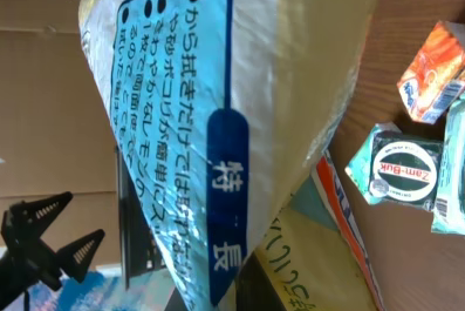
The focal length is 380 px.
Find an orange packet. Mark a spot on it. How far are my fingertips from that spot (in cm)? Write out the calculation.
Where the fingertips would meet: at (211, 277), depth ≈ 9.5 cm
Orange packet: at (451, 58), depth ≈ 29.5 cm
Ahead = object depth − fingertip depth = 29.5 − 9.5 = 20.0 cm
Right of the fingertips ≈ 18.8 cm
Down from the fingertips ≈ -9.7 cm
Straight-line distance = √(ahead² + right² + down²) = √(20.0² + 18.8² + (-9.7)²) = 29.1 cm
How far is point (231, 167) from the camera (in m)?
0.066
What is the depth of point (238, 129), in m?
0.066
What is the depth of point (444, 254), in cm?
34.8
